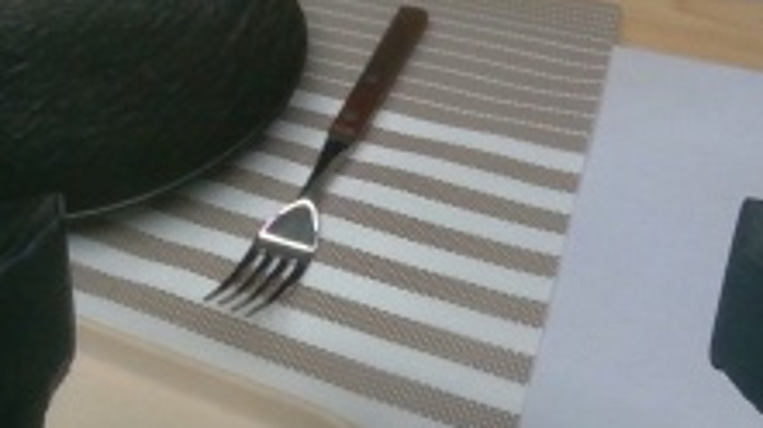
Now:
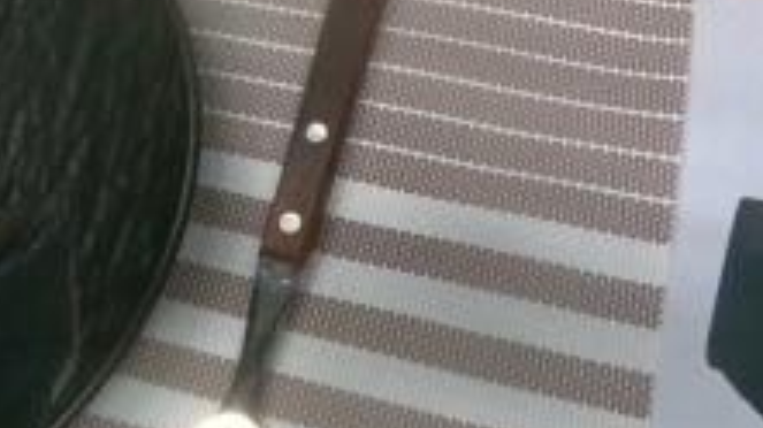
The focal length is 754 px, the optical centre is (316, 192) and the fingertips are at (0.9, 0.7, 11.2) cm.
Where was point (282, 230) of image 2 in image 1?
[347, 121]
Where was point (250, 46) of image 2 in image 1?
[334, 48]
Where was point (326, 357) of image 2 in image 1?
[362, 188]
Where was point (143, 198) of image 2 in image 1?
[268, 86]
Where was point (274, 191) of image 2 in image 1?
[340, 110]
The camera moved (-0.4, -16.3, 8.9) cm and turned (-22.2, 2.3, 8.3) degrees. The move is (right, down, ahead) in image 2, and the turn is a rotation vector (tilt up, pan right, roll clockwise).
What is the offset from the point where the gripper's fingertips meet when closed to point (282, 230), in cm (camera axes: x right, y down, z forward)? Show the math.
Match in image 1: (347, 121)
Lens distortion: small
Corrected for the turn = (347, 121) rotated by (22.2, -2.3, -8.3) degrees = (283, -203)
Parallax in y = -203 - 230 = -433 px
Pixels from centre = -203 - 192 = -395 px
Depth = (focal length · move down - pixels from centre · move ahead) / parallax = (754 · (-16.3) - (-395) · 8.9) / (-433) = (-12290.2 - (-3515.5)) / (-433) = -8774.7 / (-433) = 20.3 cm
Right of the camera = (x - centre x) · depth / focal length = (282 - 316) · 20.3 / 754 = -0.9 cm
Down from the camera = (y - centre y) · depth / focal length = (230 - 192) · 20.3 / 754 = 1.0 cm
From the fingertips = (right, down, depth) - fingertips = (-0.9, 1.0, 20.3) - (0.9, 0.7, 11.2) = (-1.8, 0.3, 9.1) cm
If I closed now, would that point be between the fingertips? no
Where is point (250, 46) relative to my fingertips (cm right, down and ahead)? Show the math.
Match in image 1: (334, 48)
Lens distortion: small
Corrected for the turn = (334, 48) rotated by (22.2, -2.3, -8.3) degrees = (255, -296)
Parallax in y = -296 - 46 = -342 px
Pixels from centre = -296 - 192 = -488 px
Depth = (focal length · move down - pixels from centre · move ahead) / parallax = (754 · (-16.3) - (-488) · 8.9) / (-342) = (-12290.2 - (-4343.2)) / (-342) = -7947 / (-342) = 23.2 cm
Right of the camera = (x - centre x) · depth / focal length = (250 - 316) · 23.2 / 754 = -2.0 cm
Down from the camera = (y - centre y) · depth / focal length = (46 - 192) · 23.2 / 754 = -4.5 cm
From the fingertips = (right, down, depth) - fingertips = (-2.0, -4.5, 23.2) - (0.9, 0.7, 11.2) = (-2.9, -5.2, 12.0) cm
If I closed now, would that point be between the fingertips? no
